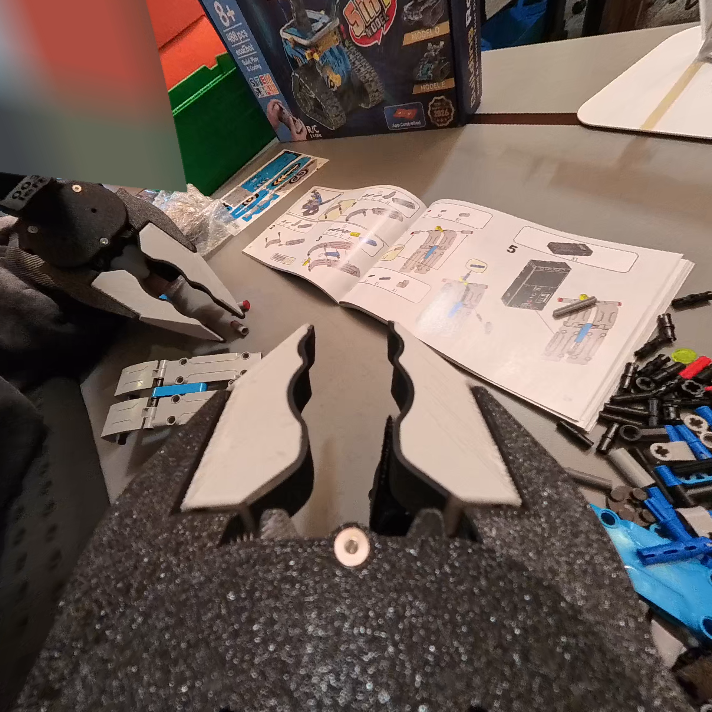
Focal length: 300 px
depth at point (x=340, y=316): 9.8 inches
farther item, point (x=234, y=365) vs point (x=544, y=135): Point (x=544, y=135)
depth excess of point (x=377, y=328) over point (x=217, y=628): 7.3 inches
